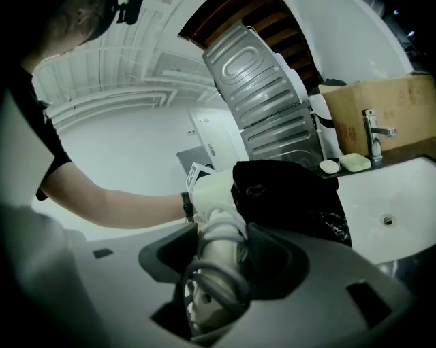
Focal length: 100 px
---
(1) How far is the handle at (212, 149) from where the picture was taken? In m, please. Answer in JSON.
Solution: {"value_m": 2.51}
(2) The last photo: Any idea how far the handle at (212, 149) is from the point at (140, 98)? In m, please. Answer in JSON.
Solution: {"value_m": 1.90}
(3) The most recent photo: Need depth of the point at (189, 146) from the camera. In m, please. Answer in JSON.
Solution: {"value_m": 2.10}
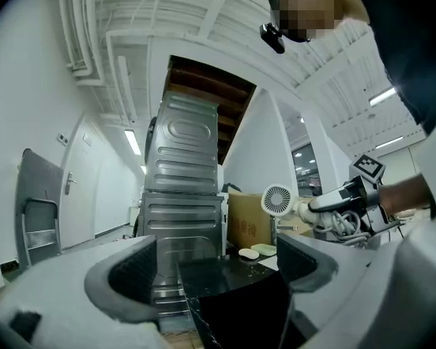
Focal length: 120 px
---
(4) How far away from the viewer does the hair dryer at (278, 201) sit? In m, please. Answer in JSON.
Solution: {"value_m": 0.24}
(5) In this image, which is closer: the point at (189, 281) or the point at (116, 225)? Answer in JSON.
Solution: {"value": "point at (189, 281)"}
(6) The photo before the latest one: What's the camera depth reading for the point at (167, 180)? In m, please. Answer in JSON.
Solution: {"value_m": 1.68}
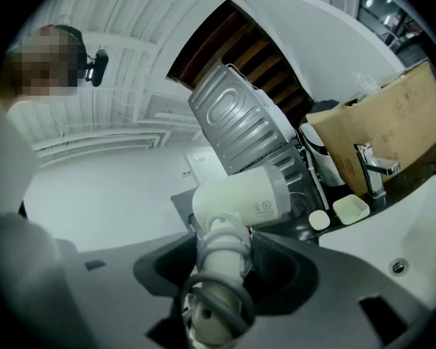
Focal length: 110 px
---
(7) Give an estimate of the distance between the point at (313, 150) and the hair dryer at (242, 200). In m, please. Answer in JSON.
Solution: {"value_m": 1.40}
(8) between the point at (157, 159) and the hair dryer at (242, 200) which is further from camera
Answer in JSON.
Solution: {"value": "point at (157, 159)"}
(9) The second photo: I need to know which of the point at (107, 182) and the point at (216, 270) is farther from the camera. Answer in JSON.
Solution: {"value": "point at (107, 182)"}
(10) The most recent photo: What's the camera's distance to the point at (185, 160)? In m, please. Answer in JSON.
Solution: {"value_m": 2.57}
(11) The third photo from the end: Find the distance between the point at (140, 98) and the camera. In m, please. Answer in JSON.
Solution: {"value_m": 1.32}
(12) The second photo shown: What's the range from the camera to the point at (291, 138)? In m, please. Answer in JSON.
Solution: {"value_m": 3.60}
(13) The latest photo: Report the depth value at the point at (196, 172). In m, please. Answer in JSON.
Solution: {"value_m": 2.61}
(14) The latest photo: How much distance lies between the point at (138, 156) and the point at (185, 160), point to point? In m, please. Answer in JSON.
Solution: {"value_m": 1.04}
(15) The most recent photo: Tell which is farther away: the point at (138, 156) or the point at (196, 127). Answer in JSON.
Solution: {"value": "point at (196, 127)"}
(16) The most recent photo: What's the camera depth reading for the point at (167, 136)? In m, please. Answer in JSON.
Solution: {"value_m": 2.09}
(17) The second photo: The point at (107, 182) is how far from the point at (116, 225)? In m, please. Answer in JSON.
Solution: {"value_m": 1.39}
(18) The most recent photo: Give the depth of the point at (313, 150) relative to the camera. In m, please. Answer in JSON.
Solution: {"value_m": 0.99}
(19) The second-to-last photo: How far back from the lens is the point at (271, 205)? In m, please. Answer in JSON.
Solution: {"value_m": 0.24}
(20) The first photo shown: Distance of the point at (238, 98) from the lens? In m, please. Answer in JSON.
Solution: {"value_m": 0.65}
